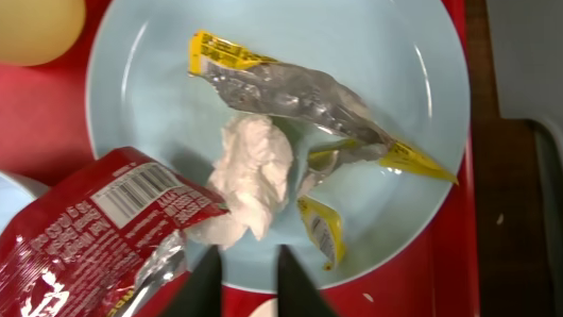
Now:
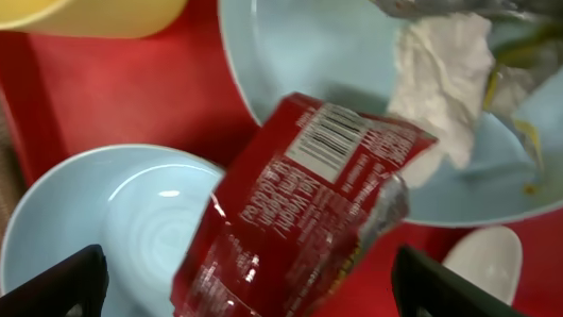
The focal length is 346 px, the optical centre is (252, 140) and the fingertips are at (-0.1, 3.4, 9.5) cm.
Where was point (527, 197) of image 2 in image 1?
[325, 273]
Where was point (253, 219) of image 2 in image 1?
[40, 248]
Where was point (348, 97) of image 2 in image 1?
[192, 162]
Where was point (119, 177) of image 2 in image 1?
out of view
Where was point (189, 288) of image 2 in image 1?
out of view
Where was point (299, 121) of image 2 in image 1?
[116, 172]
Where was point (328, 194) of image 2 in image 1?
[113, 237]
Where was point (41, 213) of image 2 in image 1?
out of view
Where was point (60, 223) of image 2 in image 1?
out of view
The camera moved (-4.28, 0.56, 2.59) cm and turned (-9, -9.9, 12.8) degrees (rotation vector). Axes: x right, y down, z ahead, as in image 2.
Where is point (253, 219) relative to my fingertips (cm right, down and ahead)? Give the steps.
In image 1: (40, 248)
Lens distortion: small
Without the rotation = (40, 248) rotated by (9, 9.9, -12.8) degrees = (141, 218)
Disparity in x = 141 − 253 = -112 px
Pixels from centre = 141 − 252 = -111 px
Depth = (focal length × move right − pixels from centre × move ahead) / disparity = (346 × (-4.28) − (-111) × 2.59) / (-112) = (-1480.88 − (-287.49)) / (-112) = -1193.39 / (-112) = 10.7 cm
Right of the camera = (x − centre x) × depth / focal length = (253 − 252) × 10.7 / 346 = 0.0 cm
Down from the camera = (y − centre y) × depth / focal length = (219 − 140) × 10.7 / 346 = 2.4 cm
Offset = (right, down, depth) − fingertips = (0.0, 2.4, 10.7) − (-0.1, 3.4, 9.5) = (0.1, -1.0, 1.2) cm
Would the fingertips close on that exact spot? maybe
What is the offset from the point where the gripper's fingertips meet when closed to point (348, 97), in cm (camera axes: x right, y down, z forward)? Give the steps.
In image 1: (192, 162)
Lens distortion: small
Without the rotation = (192, 162) rotated by (9, 9.9, -12.8) degrees = (252, 114)
Disparity in x = 252 − 348 = -96 px
Pixels from centre = 252 − 252 = 0 px
Depth = (focal length × move right − pixels from centre × move ahead) / disparity = (346 × (-4.28) − 0 × 2.59) / (-96) = (-1480.88 − 0) / (-96) = -1480.88 / (-96) = 15.4 cm
Right of the camera = (x − centre x) × depth / focal length = (348 − 252) × 15.4 / 346 = 4.3 cm
Down from the camera = (y − centre y) × depth / focal length = (97 − 140) × 15.4 / 346 = -1.9 cm
Offset = (right, down, depth) − fingertips = (4.3, -1.9, 15.4) − (-0.1, 3.4, 9.5) = (4.4, -5.3, 5.9) cm
Would the fingertips close on that exact spot? no
